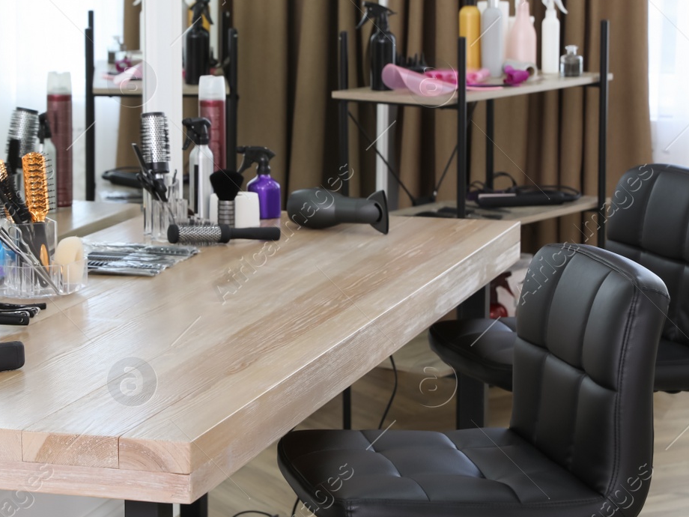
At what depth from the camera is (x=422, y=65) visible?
355cm

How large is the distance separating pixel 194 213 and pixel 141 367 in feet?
3.26

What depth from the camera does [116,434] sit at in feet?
4.28

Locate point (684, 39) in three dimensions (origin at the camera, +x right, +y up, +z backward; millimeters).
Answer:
(1024, 660, -3834)

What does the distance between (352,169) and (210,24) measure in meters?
0.87

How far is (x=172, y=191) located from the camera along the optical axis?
8.03 ft

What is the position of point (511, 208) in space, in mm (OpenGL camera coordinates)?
(472, 142, -3596)

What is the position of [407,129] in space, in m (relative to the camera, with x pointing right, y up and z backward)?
(0.20, 0.41, -4.06)

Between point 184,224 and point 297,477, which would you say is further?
point 184,224

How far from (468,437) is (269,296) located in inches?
14.9

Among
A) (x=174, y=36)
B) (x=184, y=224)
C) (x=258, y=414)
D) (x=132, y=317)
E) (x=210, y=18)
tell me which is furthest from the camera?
(x=210, y=18)

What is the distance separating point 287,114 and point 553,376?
8.41 feet

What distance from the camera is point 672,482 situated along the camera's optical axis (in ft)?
10.3

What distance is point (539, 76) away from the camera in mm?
3663

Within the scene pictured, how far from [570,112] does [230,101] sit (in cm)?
106

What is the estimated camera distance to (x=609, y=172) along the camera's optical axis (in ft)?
12.9

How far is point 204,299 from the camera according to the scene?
195cm

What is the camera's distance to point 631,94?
3.87m

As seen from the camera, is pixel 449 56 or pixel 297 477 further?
pixel 449 56

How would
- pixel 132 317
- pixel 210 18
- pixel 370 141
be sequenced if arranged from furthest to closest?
pixel 370 141 > pixel 210 18 > pixel 132 317

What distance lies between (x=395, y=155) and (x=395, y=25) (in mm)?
426

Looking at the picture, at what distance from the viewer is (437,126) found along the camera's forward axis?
157 inches

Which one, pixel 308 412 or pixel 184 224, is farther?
pixel 184 224
